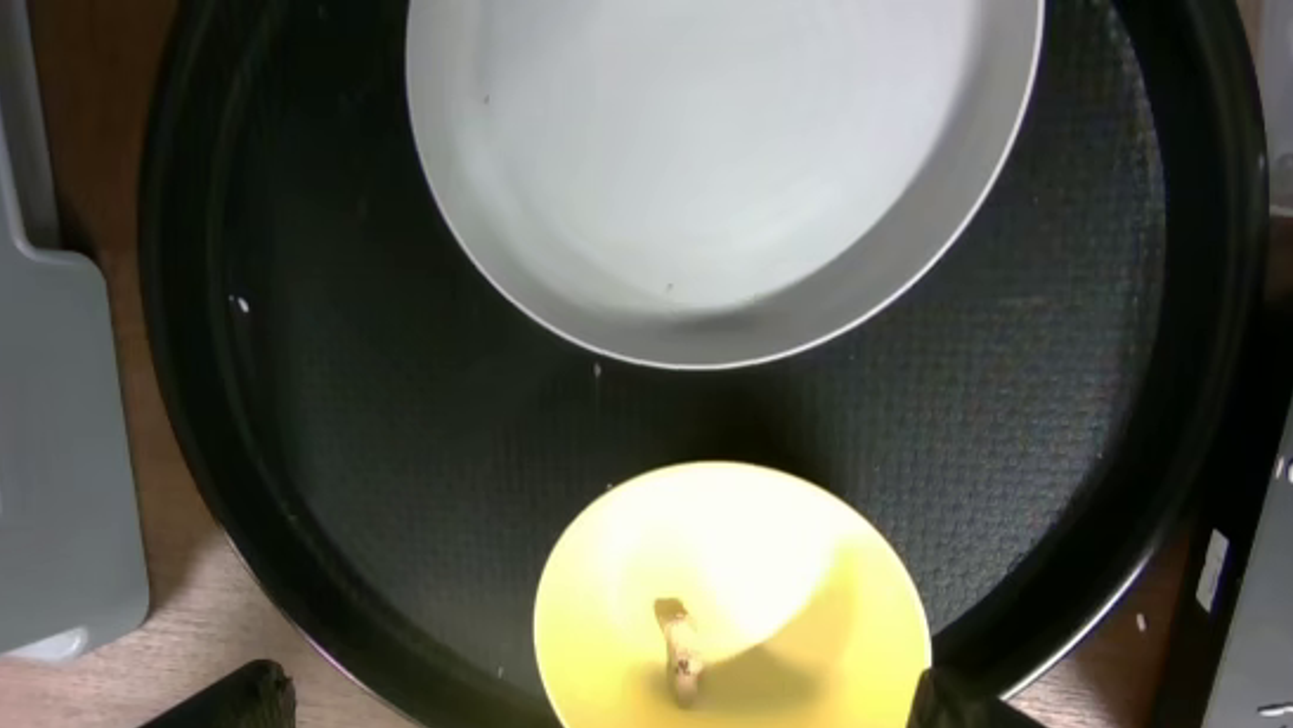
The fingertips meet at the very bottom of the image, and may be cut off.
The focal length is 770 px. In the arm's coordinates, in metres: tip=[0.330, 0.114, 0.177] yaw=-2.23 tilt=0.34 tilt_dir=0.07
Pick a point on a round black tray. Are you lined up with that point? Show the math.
Round black tray: pixel (1123, 426)
Going straight down, the gripper lands at: (718, 432)
Offset right in the image ≈ 0.126 m
Offset up in the image ≈ 0.008 m
Image right, in the arm's axes = (cos(yaw), sin(yaw)) = (cos(-2.23), sin(-2.23)) = (-0.612, -0.790)
Image up, in the arm's axes = (-sin(yaw), cos(yaw)) = (0.790, -0.612)
Move = offset right × image right + offset up × image up = 0.126 × (-0.612, -0.790) + 0.008 × (0.790, -0.612) = (-0.071, -0.104) m
Goal = tip + move = (0.330, 0.114) + (-0.071, -0.104) = (0.259, 0.010) m
Distance to move = √((-0.071)² + (-0.104)²) = 0.126 m
Lined up (within 0.02 m)? 0.126 ≥ 0.02, so no
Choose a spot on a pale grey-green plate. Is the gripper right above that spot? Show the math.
Pale grey-green plate: pixel (722, 166)
Going straight down, the gripper lands at: (718, 432)
Offset right in the image ≈ -0.001 m
Offset up in the image ≈ 0.089 m
Image right, in the arm's axes = (cos(yaw), sin(yaw)) = (cos(-2.23), sin(-2.23)) = (-0.612, -0.790)
Image up, in the arm's axes = (-sin(yaw), cos(yaw)) = (0.790, -0.612)
Move = offset right × image right + offset up × image up = -0.001 × (-0.612, -0.790) + 0.089 × (0.790, -0.612) = (0.071, -0.054) m
Goal = tip + move = (0.330, 0.114) + (0.071, -0.054) = (0.401, 0.060) m
Distance to move = √(0.071² + (-0.054)²) = 0.089 m
Lined up (within 0.02 m)? 0.089 ≥ 0.02, so no
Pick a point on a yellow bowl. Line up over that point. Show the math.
Yellow bowl: pixel (769, 712)
Going straight down, the gripper lands at: (718, 432)
Offset right in the image ≈ 0.022 m
Offset up in the image ≈ -0.097 m
Image right, in the arm's axes = (cos(yaw), sin(yaw)) = (cos(-2.23), sin(-2.23)) = (-0.612, -0.790)
Image up, in the arm's axes = (-sin(yaw), cos(yaw)) = (0.790, -0.612)
Move = offset right × image right + offset up × image up = 0.022 × (-0.612, -0.790) + (-0.097) × (0.790, -0.612) = (-0.090, 0.042) m
Goal = tip + move = (0.330, 0.114) + (-0.090, 0.042) = (0.240, 0.156) m
Distance to move = √((-0.090)² + 0.042²) = 0.099 m
Lined up already (within 0.02 m)? 0.099 ≥ 0.02, so no
